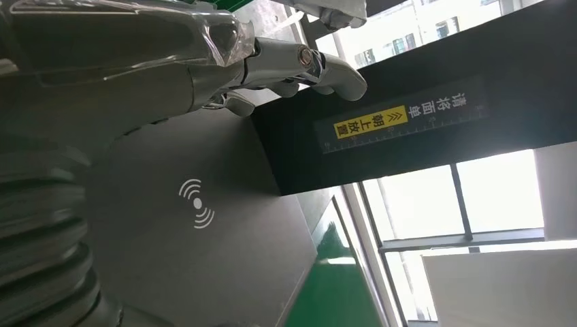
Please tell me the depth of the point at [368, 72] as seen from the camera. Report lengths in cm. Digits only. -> 38
